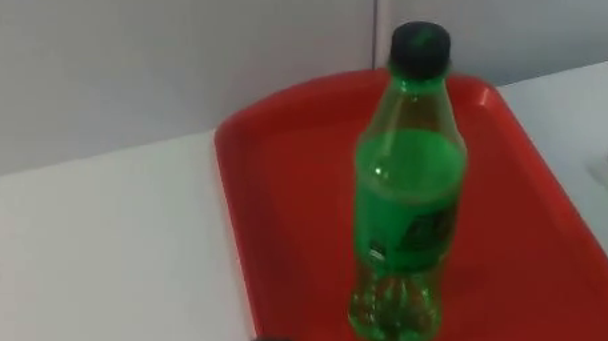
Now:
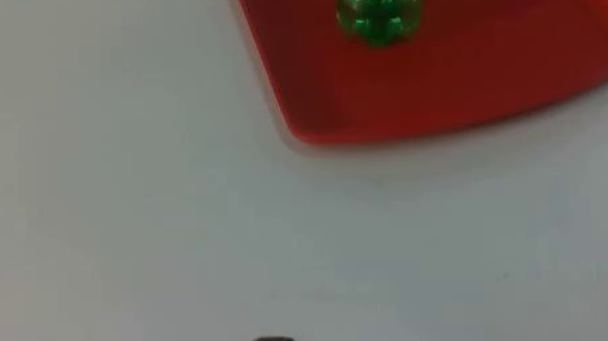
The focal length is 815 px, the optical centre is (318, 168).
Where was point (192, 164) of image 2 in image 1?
out of view
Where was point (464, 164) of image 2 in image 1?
out of view
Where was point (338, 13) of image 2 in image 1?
[350, 316]
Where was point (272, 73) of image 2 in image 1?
out of view
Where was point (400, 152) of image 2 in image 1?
out of view
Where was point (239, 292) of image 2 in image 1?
out of view
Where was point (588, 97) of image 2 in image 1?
out of view
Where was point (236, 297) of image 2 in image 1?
out of view
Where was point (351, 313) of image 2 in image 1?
out of view
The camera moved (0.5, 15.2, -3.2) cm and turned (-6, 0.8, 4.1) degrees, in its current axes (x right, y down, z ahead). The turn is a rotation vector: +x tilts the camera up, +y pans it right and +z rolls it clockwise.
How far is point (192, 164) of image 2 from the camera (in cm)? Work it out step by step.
Match in image 1: out of view, so can't triangulate
Depth: about 52.8 cm
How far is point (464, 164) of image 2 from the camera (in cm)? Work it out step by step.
Match in image 1: out of view, so can't triangulate
Depth: about 51.7 cm
